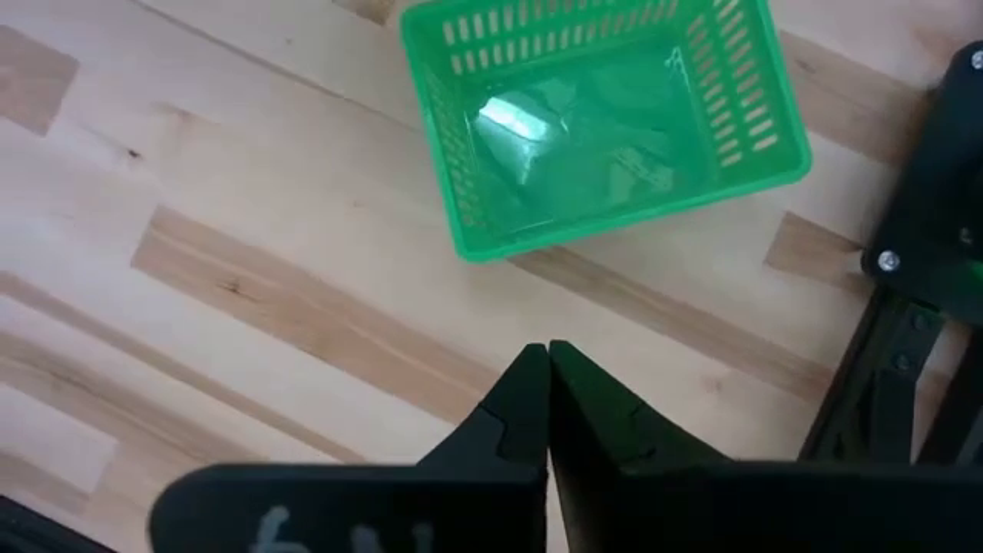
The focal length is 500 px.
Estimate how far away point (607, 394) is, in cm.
7.8
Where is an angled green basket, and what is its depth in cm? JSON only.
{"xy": [612, 120], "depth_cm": 26.2}
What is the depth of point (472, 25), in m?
0.224
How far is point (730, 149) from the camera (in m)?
0.244
